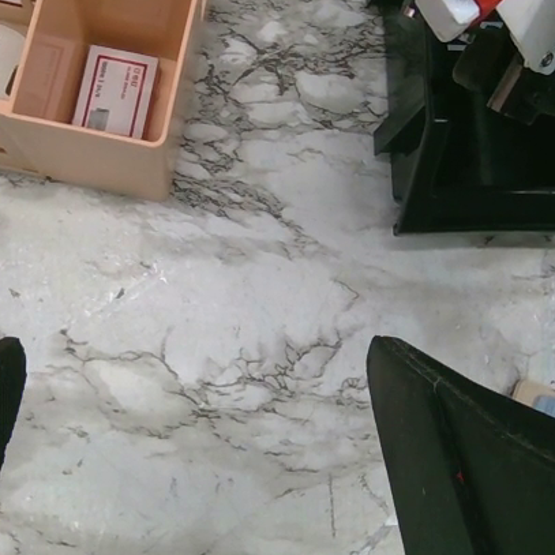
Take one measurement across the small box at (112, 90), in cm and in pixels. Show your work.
Actual size ≈ 3.6 cm
Edge pixels: (82, 84), (150, 99)
Size in pixels = sqrt((150 - 82)^2 + (99 - 84)^2) = 70 px
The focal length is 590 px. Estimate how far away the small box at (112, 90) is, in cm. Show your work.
Distance = focal length * actual size / size in pixels = 590 * 3.6 / 70 = 30.3 cm
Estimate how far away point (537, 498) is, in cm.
7.2
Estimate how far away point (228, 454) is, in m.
0.307
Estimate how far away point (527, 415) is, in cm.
9.3
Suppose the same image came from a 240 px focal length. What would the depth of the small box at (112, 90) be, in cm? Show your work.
Distance = focal length * actual size / size in pixels = 240 * 3.6 / 70 = 12.3 cm
